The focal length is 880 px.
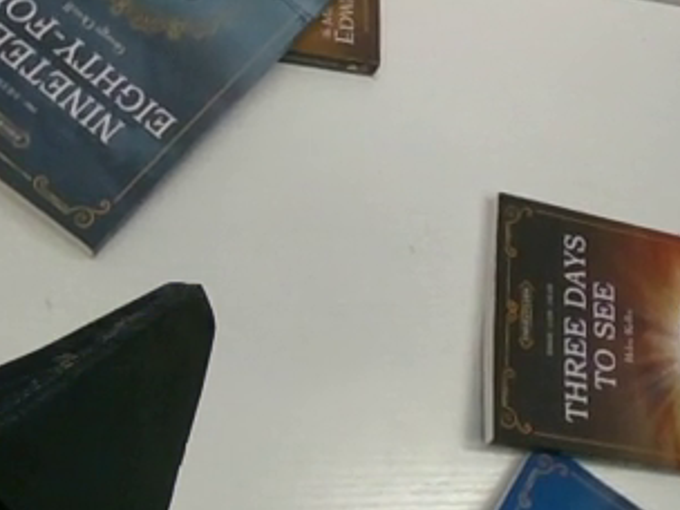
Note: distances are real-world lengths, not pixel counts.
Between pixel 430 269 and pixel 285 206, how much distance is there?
86 mm

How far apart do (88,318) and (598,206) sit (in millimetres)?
298

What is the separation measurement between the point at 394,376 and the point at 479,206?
0.116 meters

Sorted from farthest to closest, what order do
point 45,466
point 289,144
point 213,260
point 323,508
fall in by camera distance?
1. point 289,144
2. point 213,260
3. point 323,508
4. point 45,466

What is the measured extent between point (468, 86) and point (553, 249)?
4.66 inches

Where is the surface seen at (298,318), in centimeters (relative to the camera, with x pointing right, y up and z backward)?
(-1.9, -3.2, -45.6)

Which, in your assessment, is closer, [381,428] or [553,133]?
[381,428]

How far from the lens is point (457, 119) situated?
0.525 metres

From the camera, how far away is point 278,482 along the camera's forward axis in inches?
16.72

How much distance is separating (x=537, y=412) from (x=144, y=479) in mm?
352

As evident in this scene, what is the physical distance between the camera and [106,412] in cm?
11.8

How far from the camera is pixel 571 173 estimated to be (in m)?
0.532

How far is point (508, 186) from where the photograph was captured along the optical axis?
1.694ft

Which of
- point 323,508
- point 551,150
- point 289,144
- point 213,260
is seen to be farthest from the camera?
point 551,150

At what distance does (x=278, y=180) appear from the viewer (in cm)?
48.1

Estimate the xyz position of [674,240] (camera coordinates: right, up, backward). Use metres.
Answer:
(0.208, 0.009, -0.523)

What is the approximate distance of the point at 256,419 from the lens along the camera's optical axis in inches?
17.05

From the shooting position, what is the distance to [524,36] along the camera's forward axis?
0.564 metres

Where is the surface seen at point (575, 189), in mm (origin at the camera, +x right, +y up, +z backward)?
(147, 41, -529)

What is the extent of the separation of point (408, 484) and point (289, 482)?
0.191 feet

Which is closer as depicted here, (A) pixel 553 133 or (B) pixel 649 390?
(B) pixel 649 390

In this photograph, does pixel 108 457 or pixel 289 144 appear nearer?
pixel 108 457

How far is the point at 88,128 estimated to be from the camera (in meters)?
0.439
